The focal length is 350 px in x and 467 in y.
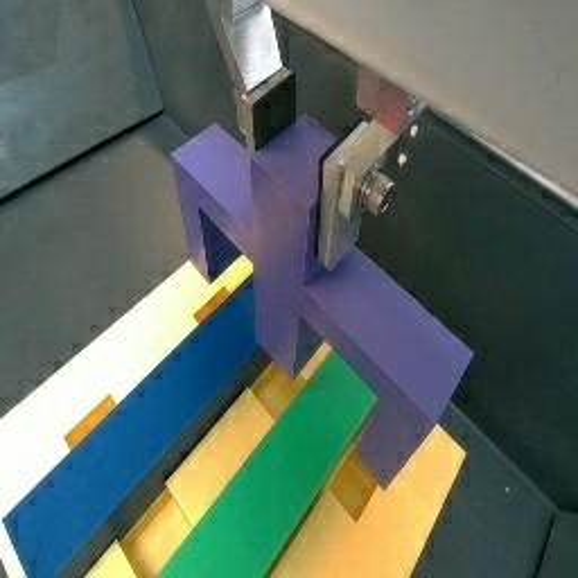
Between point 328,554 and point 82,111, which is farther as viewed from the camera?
point 82,111

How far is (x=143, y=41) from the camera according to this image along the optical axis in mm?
460

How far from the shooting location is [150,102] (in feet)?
1.531

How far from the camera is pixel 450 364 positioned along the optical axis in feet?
0.427

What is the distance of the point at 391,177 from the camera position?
0.296 metres

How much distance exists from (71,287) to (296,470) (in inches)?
10.51

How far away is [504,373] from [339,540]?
0.170 m

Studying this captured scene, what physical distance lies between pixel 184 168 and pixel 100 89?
13.45 inches

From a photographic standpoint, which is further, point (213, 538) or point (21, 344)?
point (21, 344)

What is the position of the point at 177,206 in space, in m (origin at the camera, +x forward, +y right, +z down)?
(0.402, -0.121, -0.070)

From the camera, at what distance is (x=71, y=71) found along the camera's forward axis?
417 millimetres

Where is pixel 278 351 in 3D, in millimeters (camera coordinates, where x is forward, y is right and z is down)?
(192, -2, 26)

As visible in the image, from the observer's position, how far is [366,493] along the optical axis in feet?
0.758

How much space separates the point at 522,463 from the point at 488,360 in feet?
0.235

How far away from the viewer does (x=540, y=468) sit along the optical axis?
0.913ft

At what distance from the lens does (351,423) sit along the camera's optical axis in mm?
214

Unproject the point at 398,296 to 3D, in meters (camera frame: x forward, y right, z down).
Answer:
(0.144, 0.048, 0.003)

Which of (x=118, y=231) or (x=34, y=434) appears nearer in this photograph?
(x=34, y=434)

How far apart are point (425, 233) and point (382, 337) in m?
0.181

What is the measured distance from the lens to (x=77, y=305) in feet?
1.084

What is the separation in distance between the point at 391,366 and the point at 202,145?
12.6 cm

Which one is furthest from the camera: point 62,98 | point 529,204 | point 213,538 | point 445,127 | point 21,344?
point 62,98

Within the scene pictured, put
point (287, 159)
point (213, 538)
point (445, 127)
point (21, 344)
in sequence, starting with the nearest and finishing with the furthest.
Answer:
point (287, 159), point (213, 538), point (445, 127), point (21, 344)
